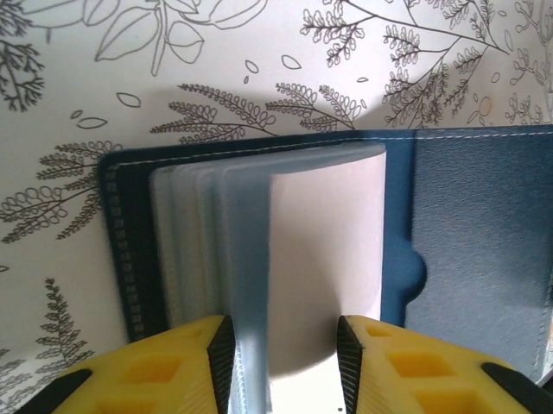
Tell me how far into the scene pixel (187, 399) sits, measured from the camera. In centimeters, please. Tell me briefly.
I'd say 5.6 cm.
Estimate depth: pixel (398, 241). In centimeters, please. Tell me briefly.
About 12.3 cm from the camera.
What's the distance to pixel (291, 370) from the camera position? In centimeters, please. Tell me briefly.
About 9.8 cm.
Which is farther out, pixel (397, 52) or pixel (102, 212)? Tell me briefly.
Pixel (397, 52) is deeper.
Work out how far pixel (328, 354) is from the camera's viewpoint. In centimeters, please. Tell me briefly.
Somewhere near 10.1 cm.
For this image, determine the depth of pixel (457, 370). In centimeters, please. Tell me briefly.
About 6.2 cm.
